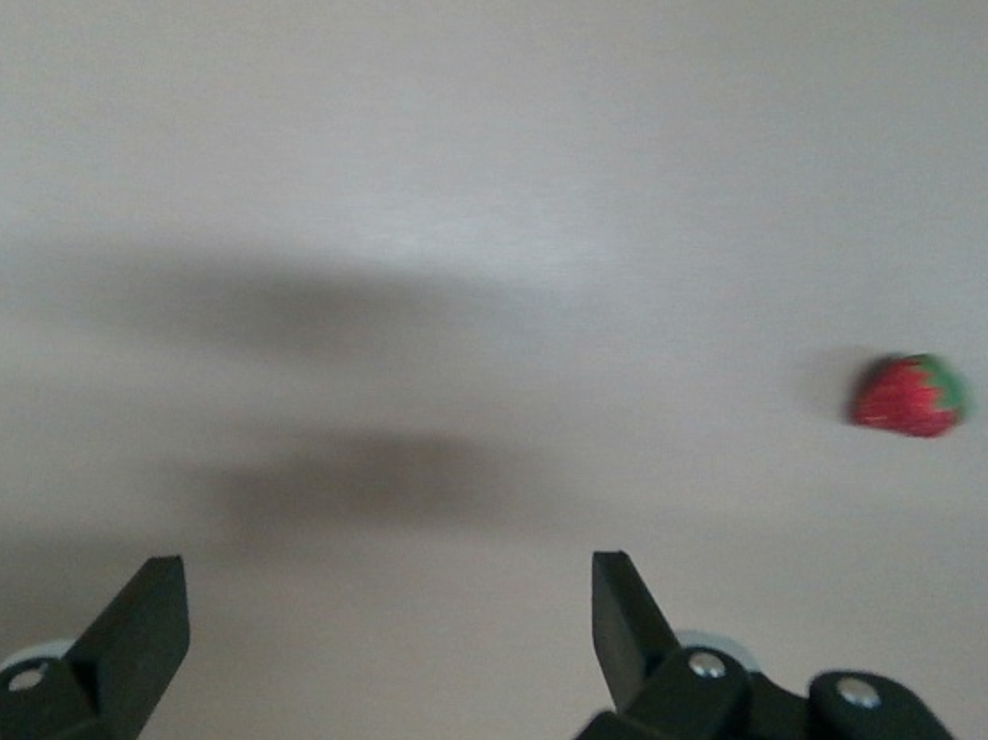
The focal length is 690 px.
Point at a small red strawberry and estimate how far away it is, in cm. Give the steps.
Position in the image: (913, 396)
Opposite edges: (908, 357), (908, 434)
Span in the image = 434 - 357 = 77 px
True span: about 2.9 cm
Depth = focal length * true span / span in the image = 690 * 2.9 / 77 = 26.0 cm
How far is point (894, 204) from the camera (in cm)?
28.0
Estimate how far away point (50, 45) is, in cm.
26.1
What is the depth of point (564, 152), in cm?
27.3
